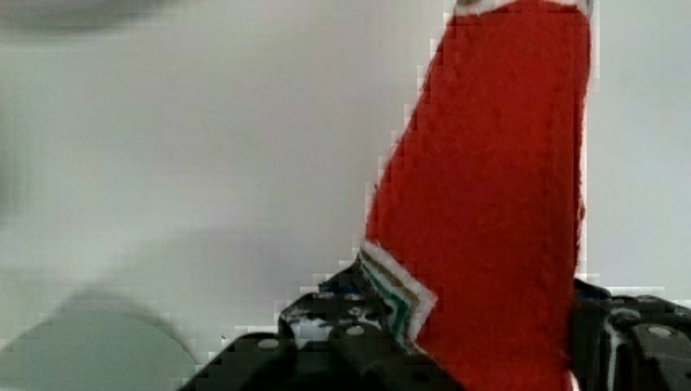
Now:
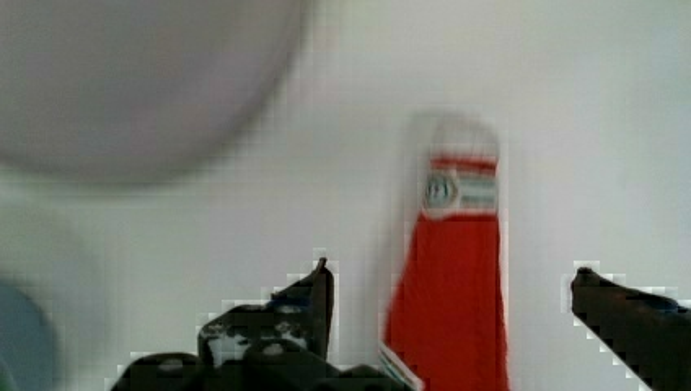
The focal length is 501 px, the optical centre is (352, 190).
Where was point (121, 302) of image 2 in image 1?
out of view
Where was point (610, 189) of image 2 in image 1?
out of view
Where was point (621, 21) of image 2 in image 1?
out of view
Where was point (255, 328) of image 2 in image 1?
on the gripper
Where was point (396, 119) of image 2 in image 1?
hidden
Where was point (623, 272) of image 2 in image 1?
out of view
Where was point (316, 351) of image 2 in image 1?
on the gripper
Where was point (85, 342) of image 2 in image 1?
out of view
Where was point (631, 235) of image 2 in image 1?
out of view
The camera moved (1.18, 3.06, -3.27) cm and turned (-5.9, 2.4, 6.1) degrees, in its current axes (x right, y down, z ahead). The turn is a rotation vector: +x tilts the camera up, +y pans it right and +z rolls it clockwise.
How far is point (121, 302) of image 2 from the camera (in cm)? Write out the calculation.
In image 1: out of view, so can't triangulate
Depth ≈ 25.5 cm
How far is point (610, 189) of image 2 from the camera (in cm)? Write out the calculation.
In image 1: out of view, so can't triangulate
Depth ≈ 25.3 cm
